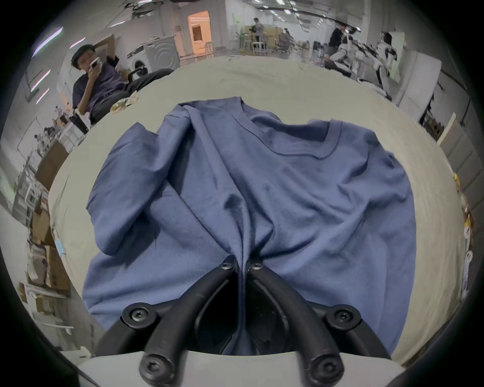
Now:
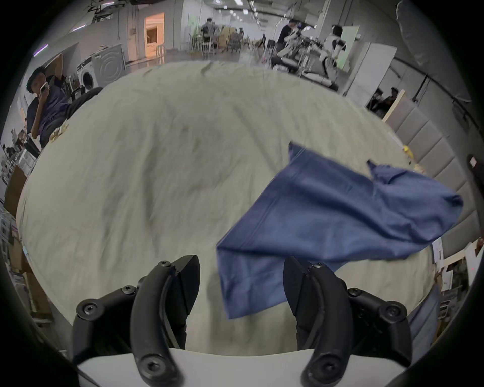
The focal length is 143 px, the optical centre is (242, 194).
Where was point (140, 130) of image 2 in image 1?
hidden
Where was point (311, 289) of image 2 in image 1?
on the gripper
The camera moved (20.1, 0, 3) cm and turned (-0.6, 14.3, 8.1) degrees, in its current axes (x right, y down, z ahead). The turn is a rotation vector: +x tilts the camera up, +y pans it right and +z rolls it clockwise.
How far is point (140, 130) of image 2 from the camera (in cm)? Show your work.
In image 1: hidden, so can't triangulate
Estimated depth ~ 20.3 cm
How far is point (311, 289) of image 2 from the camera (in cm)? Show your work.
In image 1: it moves with the camera, so can't triangulate
Estimated depth ~ 6.0 cm
